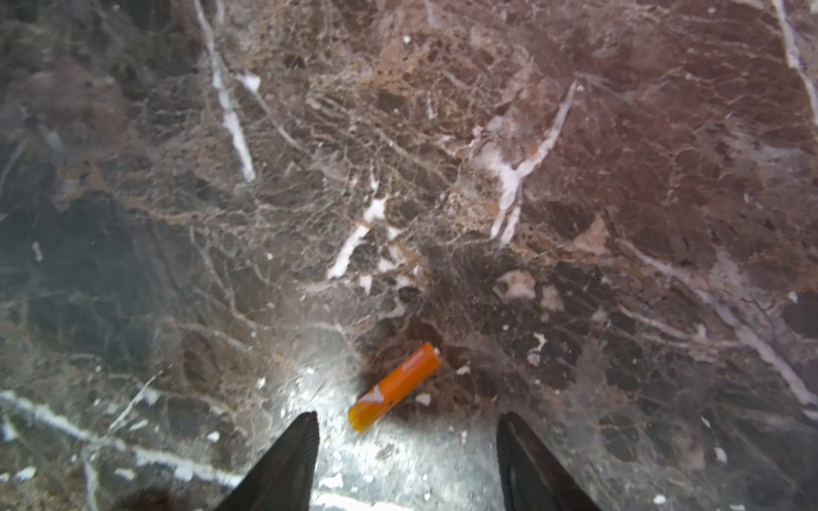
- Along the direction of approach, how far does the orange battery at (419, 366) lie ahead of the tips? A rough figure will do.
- 23mm.
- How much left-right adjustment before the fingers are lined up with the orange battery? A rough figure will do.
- Right by 7mm.
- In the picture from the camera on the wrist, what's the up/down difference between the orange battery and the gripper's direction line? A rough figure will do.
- Up by 3mm.
